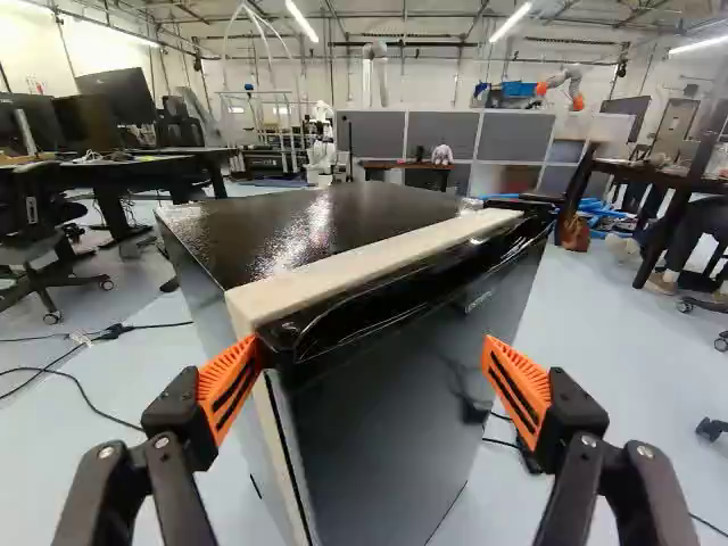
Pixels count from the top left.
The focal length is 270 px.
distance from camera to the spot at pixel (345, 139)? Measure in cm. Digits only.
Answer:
296.9
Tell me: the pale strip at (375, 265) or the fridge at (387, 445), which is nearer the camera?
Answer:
pale strip
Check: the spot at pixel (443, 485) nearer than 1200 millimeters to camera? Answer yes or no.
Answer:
yes
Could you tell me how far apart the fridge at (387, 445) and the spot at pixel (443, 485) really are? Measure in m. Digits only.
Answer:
0.380
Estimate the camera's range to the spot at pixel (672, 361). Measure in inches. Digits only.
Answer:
50.6
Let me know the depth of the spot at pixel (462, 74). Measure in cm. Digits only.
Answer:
623.4
